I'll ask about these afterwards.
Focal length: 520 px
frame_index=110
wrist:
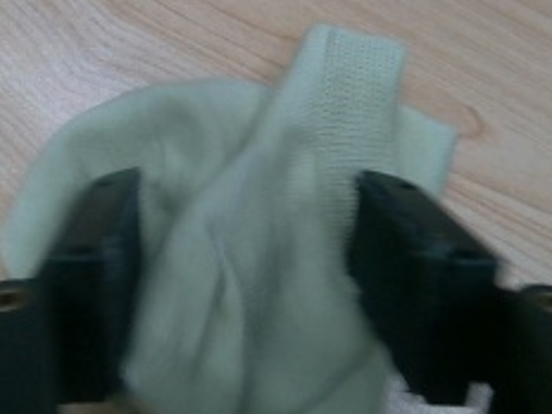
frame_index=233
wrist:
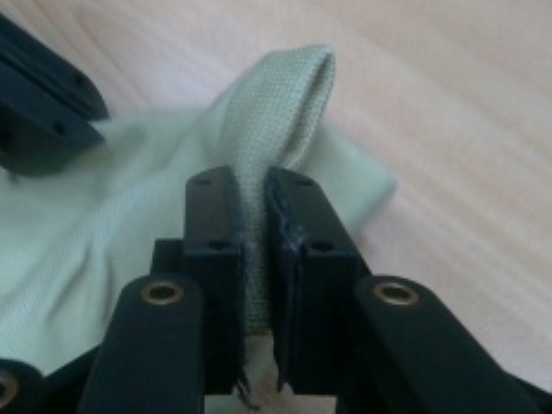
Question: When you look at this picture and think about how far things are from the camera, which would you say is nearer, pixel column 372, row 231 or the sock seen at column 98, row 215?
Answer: The nearer to the camera, of pixel column 372, row 231 and the sock seen at column 98, row 215, is the sock seen at column 98, row 215.

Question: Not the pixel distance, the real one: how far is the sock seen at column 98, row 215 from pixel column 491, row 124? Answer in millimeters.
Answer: The actual distance between the sock seen at column 98, row 215 and pixel column 491, row 124 is close to 112 mm.

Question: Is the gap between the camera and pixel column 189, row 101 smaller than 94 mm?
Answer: no

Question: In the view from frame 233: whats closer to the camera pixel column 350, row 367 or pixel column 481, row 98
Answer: Looking at pixel column 350, row 367 and pixel column 481, row 98, what sits nearer the lens is pixel column 350, row 367.

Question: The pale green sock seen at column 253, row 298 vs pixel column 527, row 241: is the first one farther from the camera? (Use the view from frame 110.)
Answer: no

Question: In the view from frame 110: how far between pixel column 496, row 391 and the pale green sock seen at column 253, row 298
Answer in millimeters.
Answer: From pixel column 496, row 391 to the pale green sock seen at column 253, row 298 it is 38 mm.

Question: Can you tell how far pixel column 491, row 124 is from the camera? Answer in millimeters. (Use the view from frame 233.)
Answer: The camera sees pixel column 491, row 124 at a depth of 155 mm.

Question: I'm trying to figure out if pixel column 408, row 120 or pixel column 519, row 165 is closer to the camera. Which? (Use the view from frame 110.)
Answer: Of the two, pixel column 408, row 120 and pixel column 519, row 165, the one nearest the camera is pixel column 408, row 120.

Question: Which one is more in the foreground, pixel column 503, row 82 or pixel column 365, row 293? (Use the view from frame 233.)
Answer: Depth-wise, of pixel column 503, row 82 and pixel column 365, row 293, the nearer is pixel column 365, row 293.

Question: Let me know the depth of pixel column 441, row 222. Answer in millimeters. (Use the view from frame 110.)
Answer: The range from the camera to pixel column 441, row 222 is 82 mm.

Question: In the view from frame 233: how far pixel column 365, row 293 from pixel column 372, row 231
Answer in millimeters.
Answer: The segment joining pixel column 365, row 293 and pixel column 372, row 231 has a length of 60 mm.

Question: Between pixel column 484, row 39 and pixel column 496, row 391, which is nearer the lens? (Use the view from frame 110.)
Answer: Between pixel column 496, row 391 and pixel column 484, row 39, the one closer to the camera is pixel column 496, row 391.

